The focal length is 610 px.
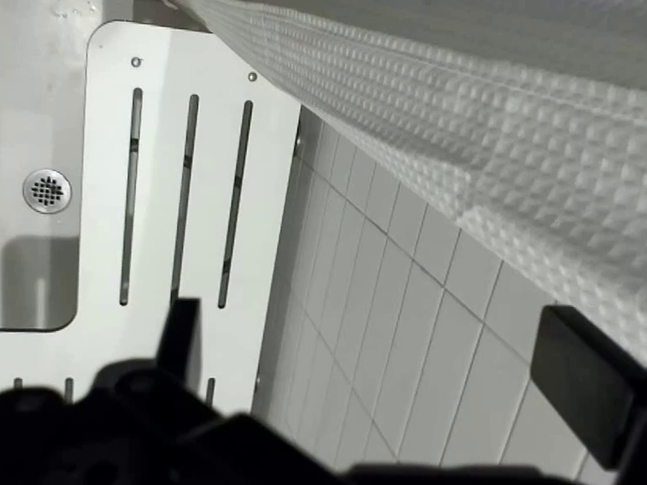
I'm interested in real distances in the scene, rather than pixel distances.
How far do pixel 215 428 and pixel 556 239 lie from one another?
18.7 cm

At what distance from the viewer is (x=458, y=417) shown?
0.643 meters

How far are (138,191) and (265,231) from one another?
21.8 cm

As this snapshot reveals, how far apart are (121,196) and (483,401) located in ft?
2.039

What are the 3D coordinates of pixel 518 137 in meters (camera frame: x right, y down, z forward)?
(0.082, -0.044, 0.272)

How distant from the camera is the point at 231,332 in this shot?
1097 mm

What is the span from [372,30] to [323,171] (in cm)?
57.5

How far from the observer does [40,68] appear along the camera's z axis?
1293 mm

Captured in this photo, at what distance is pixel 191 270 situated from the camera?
102.2cm

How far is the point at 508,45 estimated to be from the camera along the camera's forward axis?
311 millimetres

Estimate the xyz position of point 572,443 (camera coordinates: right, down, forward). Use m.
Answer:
(0.195, 0.159, 0.504)

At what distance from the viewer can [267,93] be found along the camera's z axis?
0.935 metres

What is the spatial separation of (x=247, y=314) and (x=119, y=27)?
1.695ft

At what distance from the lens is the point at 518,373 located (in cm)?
56.0

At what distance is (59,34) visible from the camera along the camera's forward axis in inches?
50.64

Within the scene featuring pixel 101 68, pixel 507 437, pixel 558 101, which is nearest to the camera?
pixel 558 101

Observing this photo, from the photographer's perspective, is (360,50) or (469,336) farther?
(469,336)

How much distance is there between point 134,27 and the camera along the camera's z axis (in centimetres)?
85.8

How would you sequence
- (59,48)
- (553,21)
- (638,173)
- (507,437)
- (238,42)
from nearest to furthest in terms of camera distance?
1. (638,173)
2. (553,21)
3. (507,437)
4. (238,42)
5. (59,48)

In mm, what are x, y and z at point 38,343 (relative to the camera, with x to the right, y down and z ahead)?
(-498, 177, 1025)

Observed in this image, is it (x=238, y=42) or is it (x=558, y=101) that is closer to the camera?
(x=558, y=101)

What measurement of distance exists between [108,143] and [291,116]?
0.284m
